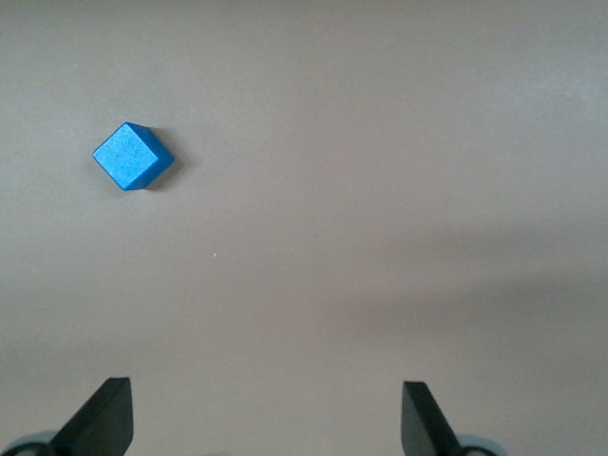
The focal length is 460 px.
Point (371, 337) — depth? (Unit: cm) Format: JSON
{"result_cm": 51.1}
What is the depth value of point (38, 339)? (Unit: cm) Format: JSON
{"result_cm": 51.9}
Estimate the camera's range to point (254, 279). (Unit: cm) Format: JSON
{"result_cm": 50.5}
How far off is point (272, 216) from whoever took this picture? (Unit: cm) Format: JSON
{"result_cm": 49.5}
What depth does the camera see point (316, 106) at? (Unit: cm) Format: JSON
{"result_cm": 47.9}
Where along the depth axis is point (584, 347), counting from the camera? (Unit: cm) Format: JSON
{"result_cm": 50.7}
